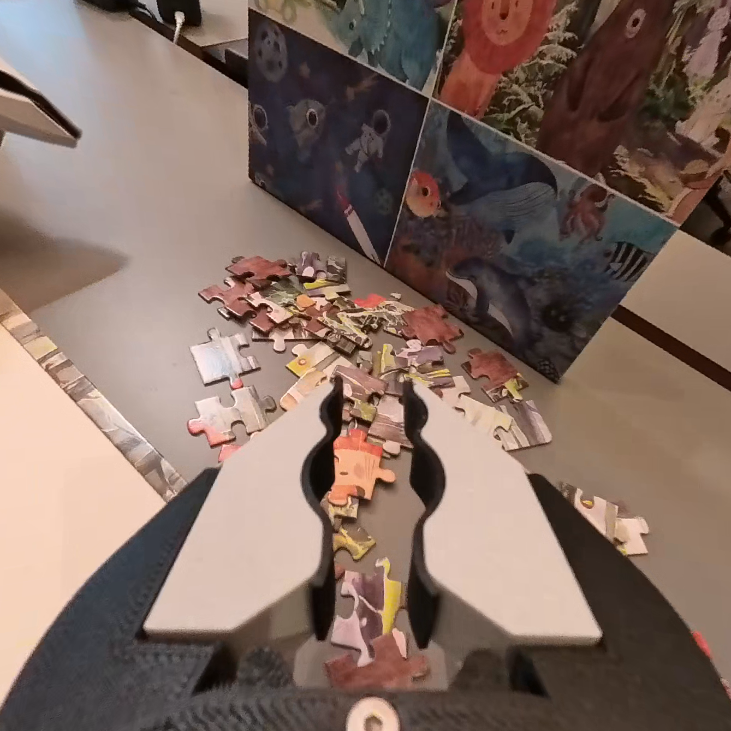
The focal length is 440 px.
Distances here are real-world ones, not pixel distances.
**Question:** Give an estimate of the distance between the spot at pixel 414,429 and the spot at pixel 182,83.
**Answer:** approximately 51.8 centimetres

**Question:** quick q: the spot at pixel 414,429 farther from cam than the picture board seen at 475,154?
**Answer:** no

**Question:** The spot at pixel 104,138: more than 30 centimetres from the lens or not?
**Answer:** yes

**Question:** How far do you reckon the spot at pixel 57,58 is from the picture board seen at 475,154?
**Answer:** approximately 47.4 centimetres

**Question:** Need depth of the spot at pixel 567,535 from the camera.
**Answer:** approximately 7.5 centimetres

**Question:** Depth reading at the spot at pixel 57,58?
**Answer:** approximately 49.7 centimetres

